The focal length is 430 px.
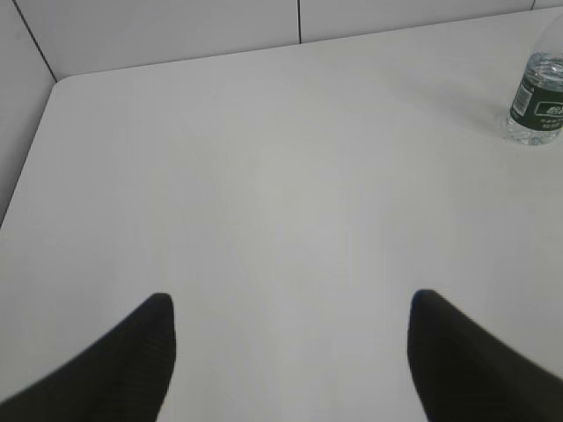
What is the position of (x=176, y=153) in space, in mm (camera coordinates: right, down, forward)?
(-136, -56, 561)

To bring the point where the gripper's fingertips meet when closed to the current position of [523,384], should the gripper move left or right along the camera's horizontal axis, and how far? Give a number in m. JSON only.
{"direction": "right", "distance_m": 0.039}

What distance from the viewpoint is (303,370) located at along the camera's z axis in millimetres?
361

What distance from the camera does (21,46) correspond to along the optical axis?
0.62m

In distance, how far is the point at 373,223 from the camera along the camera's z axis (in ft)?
1.50

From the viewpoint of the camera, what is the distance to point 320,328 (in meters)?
0.39

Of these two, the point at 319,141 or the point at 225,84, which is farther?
the point at 225,84

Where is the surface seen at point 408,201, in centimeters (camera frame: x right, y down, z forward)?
(13.9, 0.6, 47.3)

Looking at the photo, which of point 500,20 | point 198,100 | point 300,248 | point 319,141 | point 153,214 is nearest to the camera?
point 300,248

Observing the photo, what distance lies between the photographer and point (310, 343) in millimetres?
376

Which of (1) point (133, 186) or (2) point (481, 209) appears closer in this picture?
(2) point (481, 209)

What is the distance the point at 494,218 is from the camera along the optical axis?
17.65 inches

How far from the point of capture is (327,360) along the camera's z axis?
14.40 inches

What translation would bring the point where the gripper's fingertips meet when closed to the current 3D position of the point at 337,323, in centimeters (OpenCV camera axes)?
(4.7, 7.8, 26.6)

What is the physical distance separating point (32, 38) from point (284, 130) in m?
0.41

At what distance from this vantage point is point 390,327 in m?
0.38

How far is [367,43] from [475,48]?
0.16 metres

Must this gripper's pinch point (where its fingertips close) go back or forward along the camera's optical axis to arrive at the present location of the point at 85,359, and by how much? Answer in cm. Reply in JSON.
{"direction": "back", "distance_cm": 3.5}

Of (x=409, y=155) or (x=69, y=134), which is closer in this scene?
(x=409, y=155)

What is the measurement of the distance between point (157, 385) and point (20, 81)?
64.1 centimetres

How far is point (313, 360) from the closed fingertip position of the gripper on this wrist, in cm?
26.8

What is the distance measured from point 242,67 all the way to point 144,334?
2.076 feet

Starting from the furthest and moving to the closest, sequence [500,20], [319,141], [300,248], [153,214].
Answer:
1. [500,20]
2. [319,141]
3. [153,214]
4. [300,248]

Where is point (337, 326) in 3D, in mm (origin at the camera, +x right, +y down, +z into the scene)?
(49, 116, 385)

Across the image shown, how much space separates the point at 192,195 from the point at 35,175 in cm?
21.5

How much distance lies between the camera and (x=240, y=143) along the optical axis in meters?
0.56

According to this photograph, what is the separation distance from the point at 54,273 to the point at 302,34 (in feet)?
1.66
